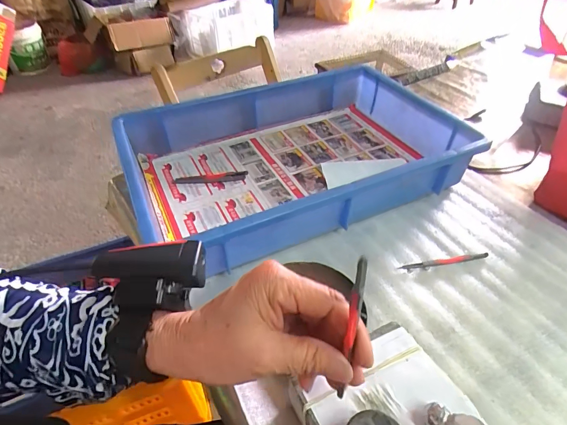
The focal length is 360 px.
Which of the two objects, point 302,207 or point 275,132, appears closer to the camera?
point 302,207

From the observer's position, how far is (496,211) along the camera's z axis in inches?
18.36

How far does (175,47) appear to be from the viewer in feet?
6.656

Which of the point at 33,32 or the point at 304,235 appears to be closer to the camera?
the point at 304,235

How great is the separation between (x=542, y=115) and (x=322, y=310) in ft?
2.080

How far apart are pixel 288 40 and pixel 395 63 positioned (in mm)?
959

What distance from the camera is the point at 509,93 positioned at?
29.12 inches

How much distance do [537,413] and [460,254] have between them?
0.168m

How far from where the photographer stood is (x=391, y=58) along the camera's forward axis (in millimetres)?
1430

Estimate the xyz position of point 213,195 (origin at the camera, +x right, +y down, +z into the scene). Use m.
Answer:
(-0.096, -0.023, 0.489)

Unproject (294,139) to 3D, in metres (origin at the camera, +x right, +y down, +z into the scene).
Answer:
(0.018, -0.118, 0.576)

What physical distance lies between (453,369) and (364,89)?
0.477 meters

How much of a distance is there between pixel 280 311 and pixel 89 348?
120 millimetres

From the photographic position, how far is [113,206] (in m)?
0.521

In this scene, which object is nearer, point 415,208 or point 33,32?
point 415,208

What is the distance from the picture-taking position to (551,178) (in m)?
0.457

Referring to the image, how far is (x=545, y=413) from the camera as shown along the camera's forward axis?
290mm

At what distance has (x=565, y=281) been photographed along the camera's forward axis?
1.238 feet

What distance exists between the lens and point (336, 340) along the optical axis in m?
0.217

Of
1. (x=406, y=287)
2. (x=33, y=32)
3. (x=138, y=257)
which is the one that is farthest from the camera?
(x=33, y=32)

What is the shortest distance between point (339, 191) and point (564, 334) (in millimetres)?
249

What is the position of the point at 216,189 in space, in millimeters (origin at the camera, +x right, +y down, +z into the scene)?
(-93, -32, 501)

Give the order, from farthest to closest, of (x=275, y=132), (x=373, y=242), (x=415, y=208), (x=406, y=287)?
1. (x=275, y=132)
2. (x=415, y=208)
3. (x=373, y=242)
4. (x=406, y=287)
